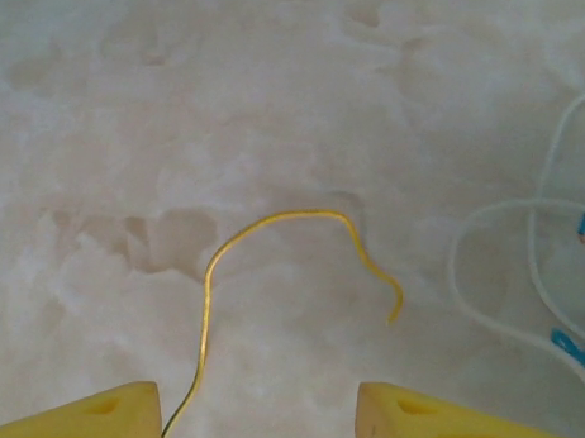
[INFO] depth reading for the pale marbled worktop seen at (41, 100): 21.6 centimeters.
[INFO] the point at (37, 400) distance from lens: 18.7 centimeters.
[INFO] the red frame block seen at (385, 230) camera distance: Red frame block not visible.
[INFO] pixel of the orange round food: Orange round food not visible.
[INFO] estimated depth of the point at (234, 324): 17.2 centimeters.
